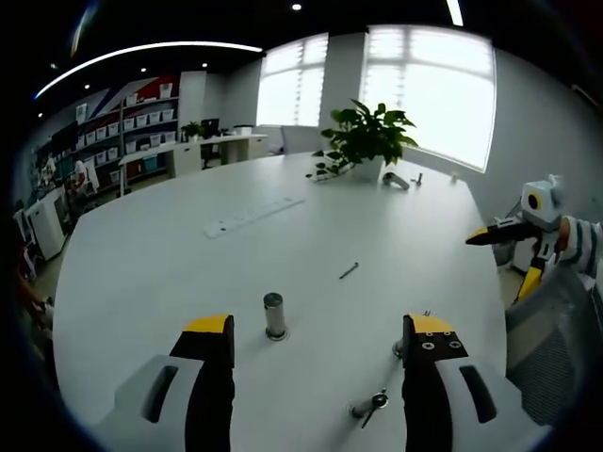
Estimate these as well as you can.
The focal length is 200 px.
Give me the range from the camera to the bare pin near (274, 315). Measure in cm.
18.4 cm
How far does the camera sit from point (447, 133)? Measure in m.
1.698 m
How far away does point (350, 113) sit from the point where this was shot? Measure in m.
0.711 m
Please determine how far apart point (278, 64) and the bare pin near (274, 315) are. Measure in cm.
427.6 cm
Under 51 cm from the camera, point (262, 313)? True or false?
true
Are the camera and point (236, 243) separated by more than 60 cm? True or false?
false
